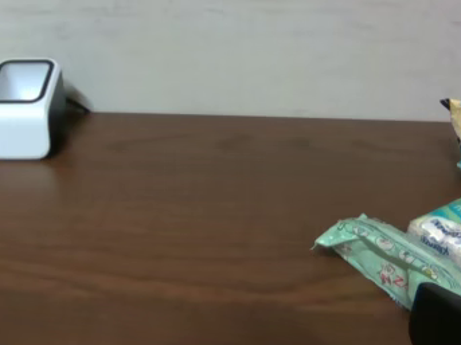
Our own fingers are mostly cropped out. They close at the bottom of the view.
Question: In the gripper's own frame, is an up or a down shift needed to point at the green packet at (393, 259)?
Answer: down

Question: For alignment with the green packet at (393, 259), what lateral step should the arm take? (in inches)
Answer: right: 5.9 inches

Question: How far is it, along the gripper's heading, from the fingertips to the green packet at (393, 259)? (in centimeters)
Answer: 17.9 centimeters

